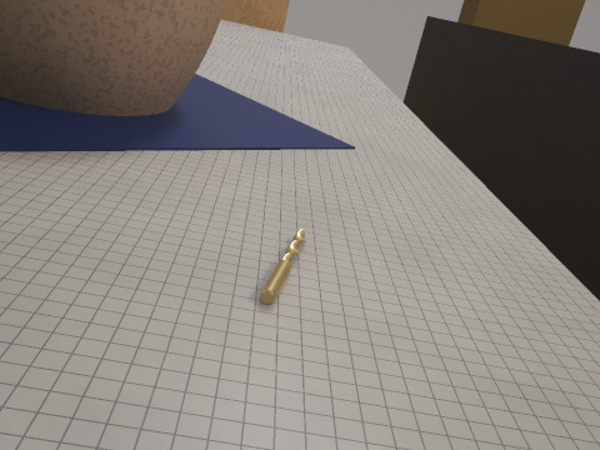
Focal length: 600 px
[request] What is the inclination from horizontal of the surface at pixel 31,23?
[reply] 76 deg
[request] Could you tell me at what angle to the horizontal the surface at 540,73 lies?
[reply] 90 deg
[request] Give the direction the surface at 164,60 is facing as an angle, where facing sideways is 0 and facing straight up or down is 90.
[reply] 18 deg
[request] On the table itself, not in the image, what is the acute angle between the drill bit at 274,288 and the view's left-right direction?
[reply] 79 deg
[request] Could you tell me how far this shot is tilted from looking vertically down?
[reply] 69 deg
